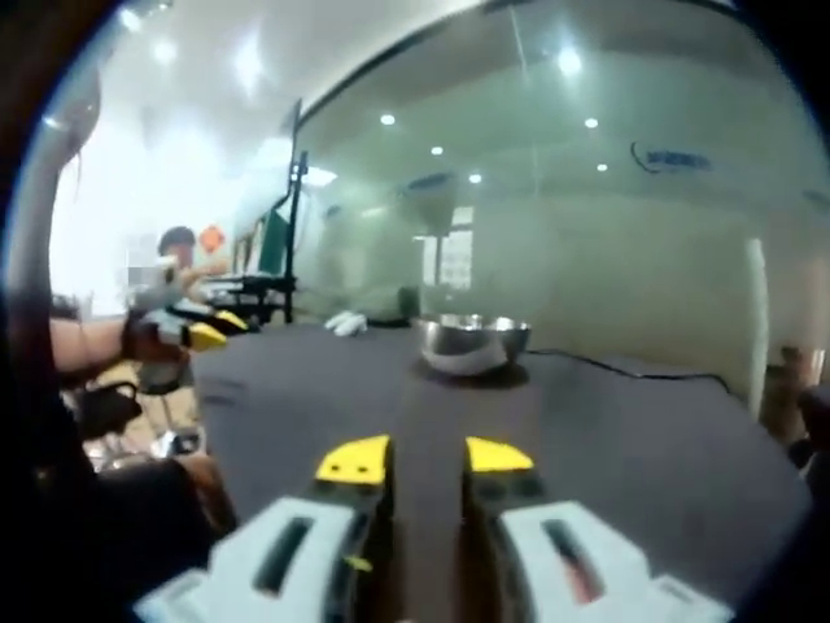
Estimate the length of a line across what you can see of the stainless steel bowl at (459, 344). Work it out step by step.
True size: about 15.8 cm
Edges: (420, 345), (525, 345)
Size in pixels = 525 - 420 = 105 px
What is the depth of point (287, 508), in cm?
5.1
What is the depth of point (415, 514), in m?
0.14
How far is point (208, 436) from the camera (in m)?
0.18
